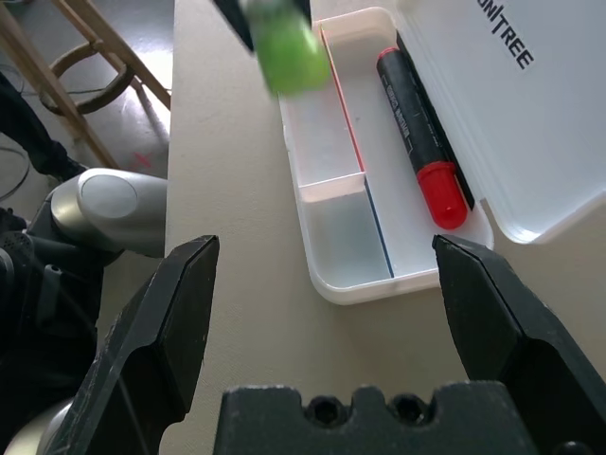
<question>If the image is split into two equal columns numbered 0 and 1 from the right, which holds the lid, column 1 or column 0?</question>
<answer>column 0</answer>
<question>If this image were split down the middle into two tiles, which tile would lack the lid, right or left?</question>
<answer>left</answer>
